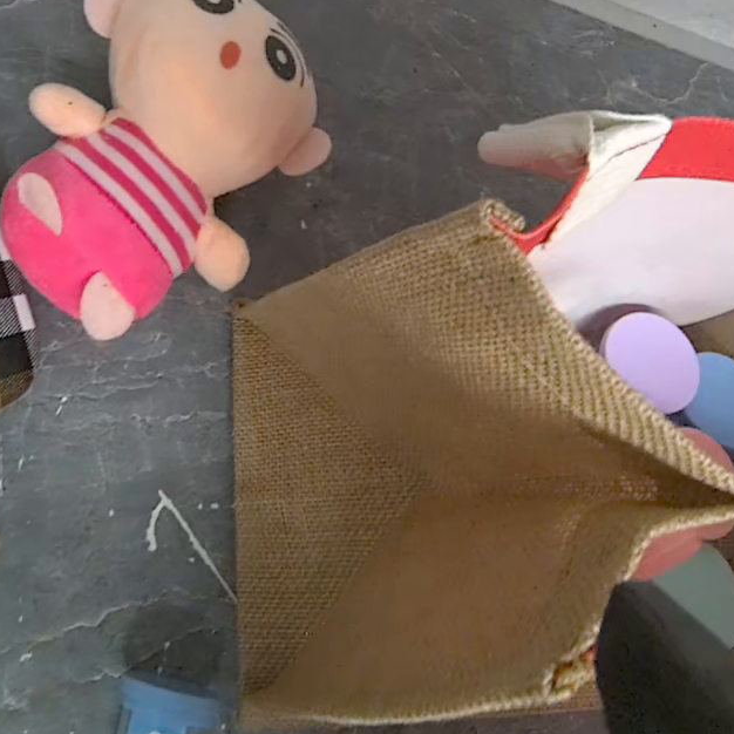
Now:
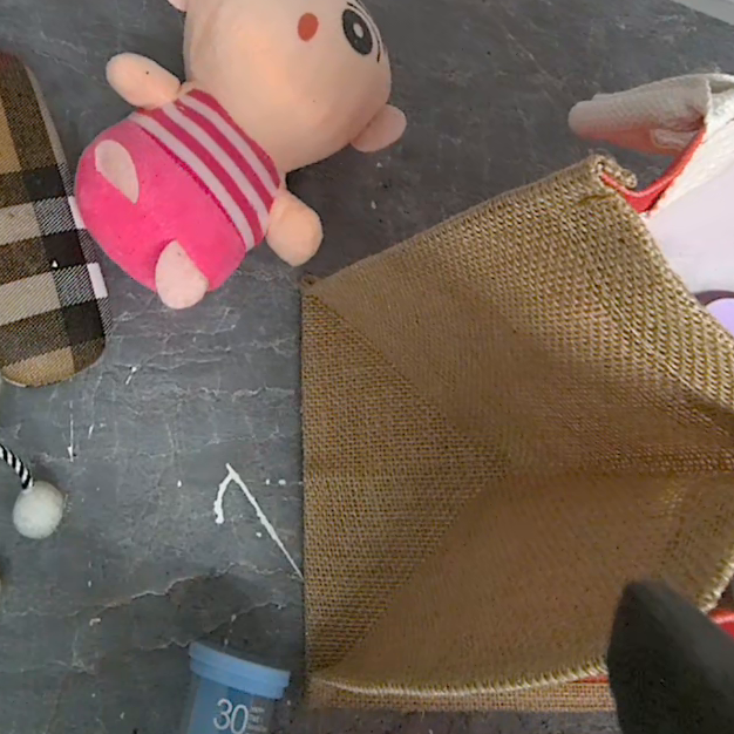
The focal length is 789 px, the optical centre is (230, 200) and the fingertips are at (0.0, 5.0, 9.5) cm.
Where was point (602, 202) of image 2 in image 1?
[493, 243]
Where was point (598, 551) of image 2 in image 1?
[500, 579]
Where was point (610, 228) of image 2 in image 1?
[501, 267]
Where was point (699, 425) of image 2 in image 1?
[594, 450]
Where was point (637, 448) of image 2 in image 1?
[542, 470]
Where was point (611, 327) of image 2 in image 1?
[508, 360]
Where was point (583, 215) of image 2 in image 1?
[477, 254]
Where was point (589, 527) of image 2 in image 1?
[493, 553]
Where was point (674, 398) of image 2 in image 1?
[569, 426]
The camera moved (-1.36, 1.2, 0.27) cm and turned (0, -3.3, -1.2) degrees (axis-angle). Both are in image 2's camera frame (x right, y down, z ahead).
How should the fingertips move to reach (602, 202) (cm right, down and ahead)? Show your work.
Match in image 1: (493, 243)
Lens distortion: small
Corrected for the turn = (493, 243) rotated by (0, 3.3, 1.2) degrees = (544, 250)
Parallax in x = 544 - 602 = -58 px
Pixels from centre = 544 - 230 = 314 px
Depth = (focal length · move right - pixels from centre · move ahead) / parallax = (789 · (-1.36) - 314 · 0.27) / (-58) = (-1073.04 - 84.78) / (-58) = -1157.82 / (-58) = 20.0 cm
Right of the camera = (x - centre x) · depth / focal length = (602 - 230) · 20.0 / 789 = 9.4 cm
Down from the camera = (y - centre y) · depth / focal length = (202 - 200) · 20.0 / 789 = 0.1 cm
From the fingertips = (right, down, depth) - fingertips = (9.4, 0.1, 20.0) - (0.0, 5.0, 9.5) = (9.4, -4.9, 10.5) cm
If I closed now, would that point be between the fingertips? no
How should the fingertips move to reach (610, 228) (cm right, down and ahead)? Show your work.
Match in image 1: (501, 267)
Lens distortion: small
Corrected for the turn = (501, 267) rotated by (0, 3.3, 1.2) degrees = (551, 275)
Parallax in x = 551 - 610 = -59 px
Pixels from centre = 551 - 230 = 321 px
Depth = (focal length · move right - pixels from centre · move ahead) / parallax = (789 · (-1.36) - 321 · 0.27) / (-59) = (-1073.04 - 86.67) / (-59) = -1159.71 / (-59) = 19.7 cm
Right of the camera = (x - centre x) · depth / focal length = (610 - 230) · 19.7 / 789 = 9.5 cm
Down from the camera = (y - centre y) · depth / focal length = (228 - 200) · 19.7 / 789 = 0.7 cm
From the fingertips = (right, down, depth) - fingertips = (9.5, 0.7, 19.7) - (0.0, 5.0, 9.5) = (9.5, -4.3, 10.2) cm
If I closed now, would that point be between the fingertips? no
